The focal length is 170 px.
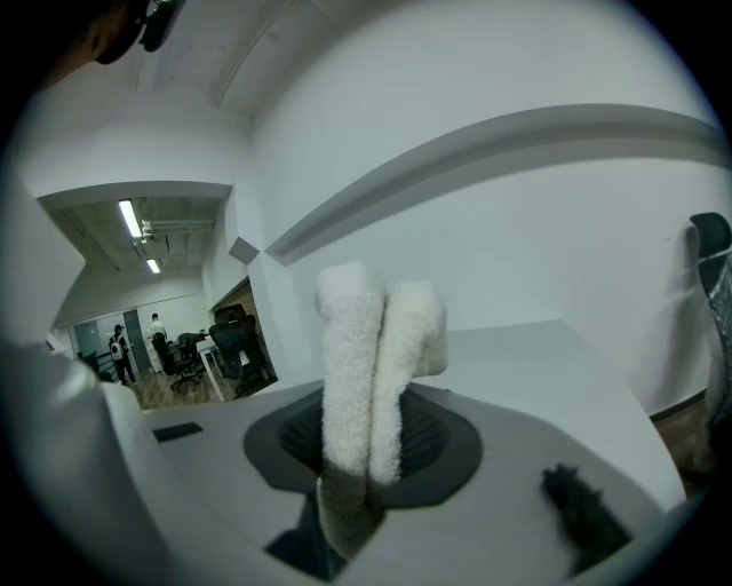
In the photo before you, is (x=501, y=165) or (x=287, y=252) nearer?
(x=501, y=165)

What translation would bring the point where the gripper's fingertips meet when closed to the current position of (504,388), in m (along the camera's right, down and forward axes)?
(0.310, 0.155, 0.188)

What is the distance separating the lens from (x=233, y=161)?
3.584ft

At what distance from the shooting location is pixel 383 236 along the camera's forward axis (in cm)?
82.7

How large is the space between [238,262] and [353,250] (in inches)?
68.38

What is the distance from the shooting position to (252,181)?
1178 mm

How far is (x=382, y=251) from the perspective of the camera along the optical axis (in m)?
0.846

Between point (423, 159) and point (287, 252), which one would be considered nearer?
point (423, 159)

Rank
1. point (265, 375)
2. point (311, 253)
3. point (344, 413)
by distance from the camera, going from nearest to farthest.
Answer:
point (344, 413), point (311, 253), point (265, 375)

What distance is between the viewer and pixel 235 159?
3.599 feet

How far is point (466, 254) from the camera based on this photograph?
0.638 metres

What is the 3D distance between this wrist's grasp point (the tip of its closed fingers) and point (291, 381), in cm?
61.9

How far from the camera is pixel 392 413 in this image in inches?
2.84

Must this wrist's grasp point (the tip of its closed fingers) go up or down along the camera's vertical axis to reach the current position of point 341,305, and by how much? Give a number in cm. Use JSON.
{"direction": "up", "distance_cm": 4.8}

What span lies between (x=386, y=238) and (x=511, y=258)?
0.556 m

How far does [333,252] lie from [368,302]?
100.5 cm

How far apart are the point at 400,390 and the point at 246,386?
2690 millimetres

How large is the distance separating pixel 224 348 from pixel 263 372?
2.884 feet

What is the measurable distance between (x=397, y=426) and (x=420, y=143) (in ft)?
2.504

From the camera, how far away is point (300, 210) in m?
0.905

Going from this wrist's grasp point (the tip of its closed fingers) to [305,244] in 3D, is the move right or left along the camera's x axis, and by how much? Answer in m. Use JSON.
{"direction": "left", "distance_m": 0.435}

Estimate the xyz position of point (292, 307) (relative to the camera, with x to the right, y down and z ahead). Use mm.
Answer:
(-630, 107, 1370)

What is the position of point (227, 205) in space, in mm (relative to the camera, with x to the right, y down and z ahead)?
(-1299, -822, 1229)

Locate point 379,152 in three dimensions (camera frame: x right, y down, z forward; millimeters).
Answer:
(46, -575, 586)

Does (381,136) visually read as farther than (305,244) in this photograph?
No

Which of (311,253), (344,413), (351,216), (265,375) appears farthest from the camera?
(265,375)

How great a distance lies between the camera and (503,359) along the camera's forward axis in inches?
15.45
